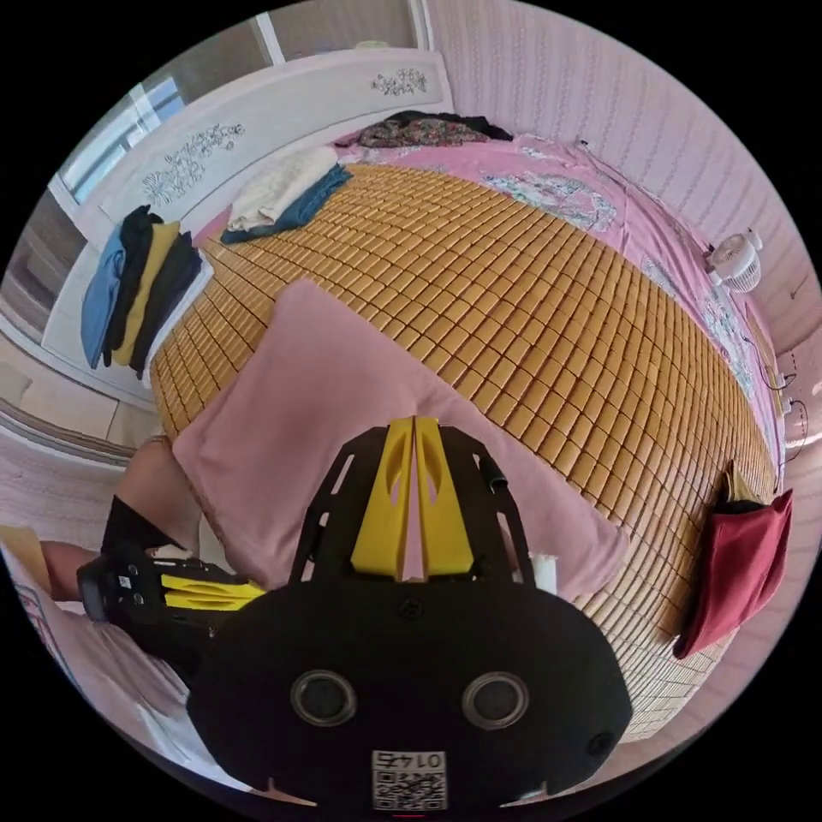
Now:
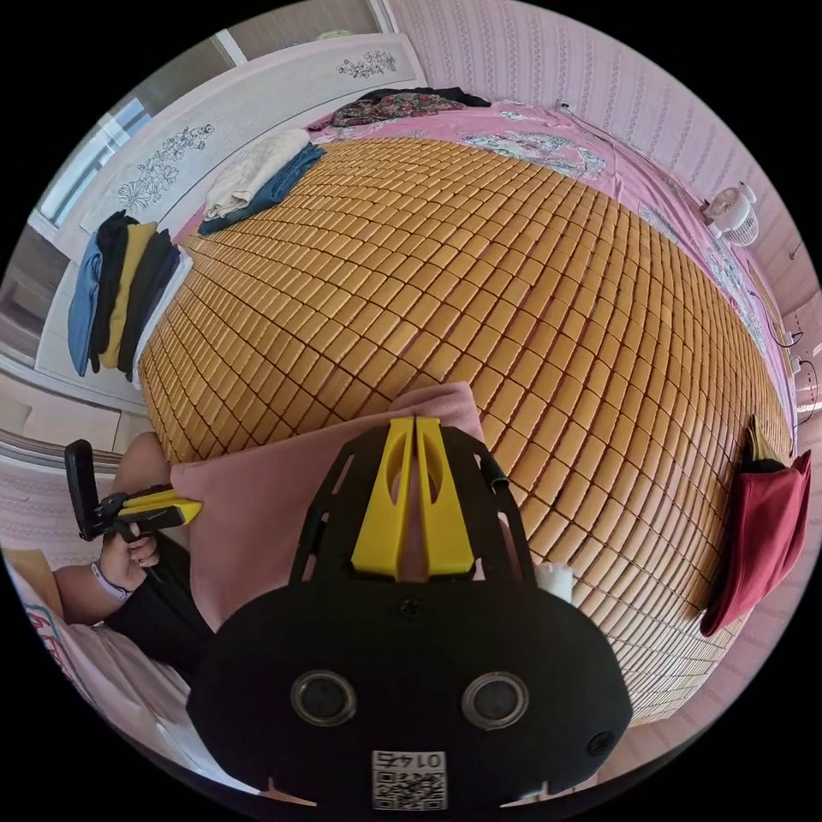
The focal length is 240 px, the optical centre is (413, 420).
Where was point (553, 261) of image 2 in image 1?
[554, 322]
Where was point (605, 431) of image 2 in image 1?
[582, 477]
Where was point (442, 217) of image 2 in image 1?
[458, 268]
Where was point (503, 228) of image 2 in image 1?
[512, 285]
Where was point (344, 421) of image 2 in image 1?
hidden
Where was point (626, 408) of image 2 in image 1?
[603, 458]
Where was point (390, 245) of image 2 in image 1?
[409, 293]
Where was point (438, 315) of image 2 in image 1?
[449, 367]
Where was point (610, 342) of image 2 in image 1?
[596, 399]
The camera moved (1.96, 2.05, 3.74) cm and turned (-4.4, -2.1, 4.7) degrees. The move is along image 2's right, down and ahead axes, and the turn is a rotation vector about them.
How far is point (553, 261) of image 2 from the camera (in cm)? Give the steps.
Match in image 1: (554, 322)
Lens distortion: too large to triangulate
Estimated depth ≈ 22.2 cm
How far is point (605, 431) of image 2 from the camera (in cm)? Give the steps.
Match in image 1: (582, 477)
Lens distortion: too large to triangulate
Estimated depth ≈ 18.2 cm
